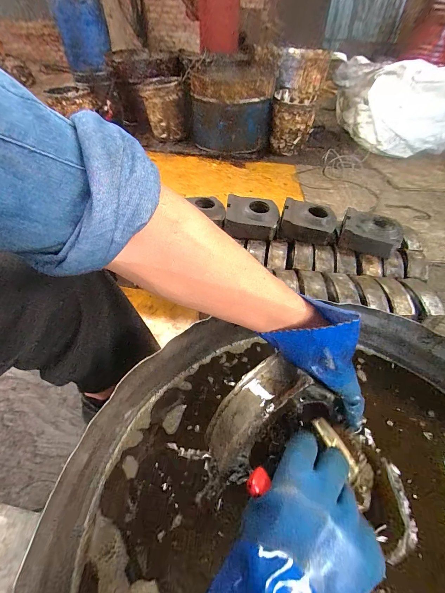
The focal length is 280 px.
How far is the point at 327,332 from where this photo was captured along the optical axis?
28.6 centimetres

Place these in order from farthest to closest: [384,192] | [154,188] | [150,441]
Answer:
[384,192], [150,441], [154,188]

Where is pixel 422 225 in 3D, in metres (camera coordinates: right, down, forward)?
(1.036, -0.367, 1.462)

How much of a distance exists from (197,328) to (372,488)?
12.00 inches

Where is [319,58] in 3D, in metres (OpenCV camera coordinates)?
(0.723, -1.777, 2.104)

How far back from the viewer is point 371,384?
460 mm

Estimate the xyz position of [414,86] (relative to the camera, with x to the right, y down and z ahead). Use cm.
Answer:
(135.4, -148.3, 199.1)

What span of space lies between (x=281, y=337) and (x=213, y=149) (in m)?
2.270

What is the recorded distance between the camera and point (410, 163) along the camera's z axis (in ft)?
6.971

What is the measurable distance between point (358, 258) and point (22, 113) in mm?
983

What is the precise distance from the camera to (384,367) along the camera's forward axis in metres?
0.483

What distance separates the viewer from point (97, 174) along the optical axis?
18.9 centimetres

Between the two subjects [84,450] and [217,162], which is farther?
[217,162]

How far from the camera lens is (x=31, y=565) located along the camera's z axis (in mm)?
235

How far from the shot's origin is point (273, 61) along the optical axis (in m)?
2.209

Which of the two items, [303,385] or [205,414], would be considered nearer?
[303,385]

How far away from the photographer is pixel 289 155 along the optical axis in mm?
2225

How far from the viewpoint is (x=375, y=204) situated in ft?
5.482

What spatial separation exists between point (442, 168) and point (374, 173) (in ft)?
1.760

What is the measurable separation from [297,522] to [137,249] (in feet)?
0.798

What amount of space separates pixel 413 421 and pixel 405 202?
5.692ft

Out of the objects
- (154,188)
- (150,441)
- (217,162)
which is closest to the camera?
(154,188)
